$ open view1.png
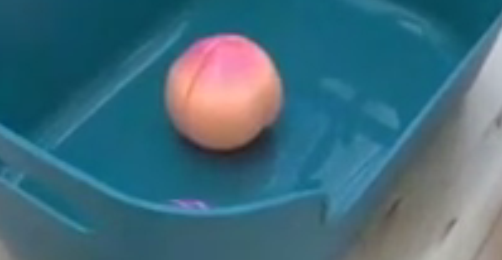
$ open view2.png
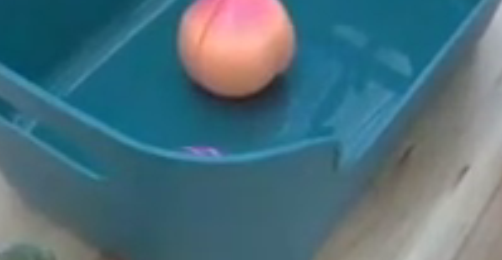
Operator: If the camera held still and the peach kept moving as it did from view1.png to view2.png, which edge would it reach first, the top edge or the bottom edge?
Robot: the top edge
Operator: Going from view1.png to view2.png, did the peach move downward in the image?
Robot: no
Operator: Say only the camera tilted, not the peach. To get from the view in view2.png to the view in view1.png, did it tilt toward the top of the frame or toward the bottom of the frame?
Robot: toward the top of the frame
